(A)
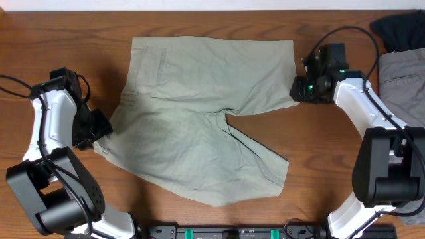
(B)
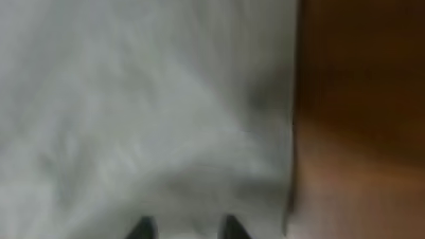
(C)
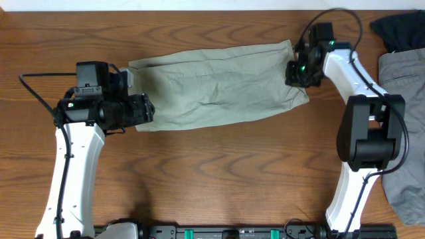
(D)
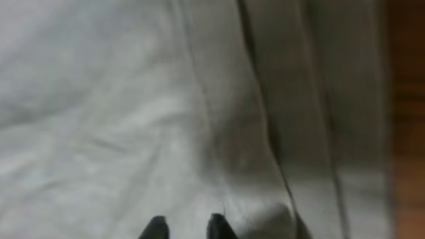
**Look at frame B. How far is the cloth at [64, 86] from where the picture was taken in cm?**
15.9

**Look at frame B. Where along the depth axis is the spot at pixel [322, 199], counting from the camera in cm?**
13.9

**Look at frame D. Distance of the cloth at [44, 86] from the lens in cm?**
12.7

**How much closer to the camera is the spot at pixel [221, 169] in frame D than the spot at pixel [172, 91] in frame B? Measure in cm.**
2.7

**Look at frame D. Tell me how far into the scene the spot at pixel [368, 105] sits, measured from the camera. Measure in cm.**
10.4

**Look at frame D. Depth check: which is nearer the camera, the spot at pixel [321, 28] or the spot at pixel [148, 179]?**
spot at pixel [321, 28]

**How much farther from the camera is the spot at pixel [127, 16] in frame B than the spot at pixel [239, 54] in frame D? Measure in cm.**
3.8

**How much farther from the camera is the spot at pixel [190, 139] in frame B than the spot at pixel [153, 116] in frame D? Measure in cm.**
2.7

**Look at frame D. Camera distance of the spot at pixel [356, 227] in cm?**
11.4

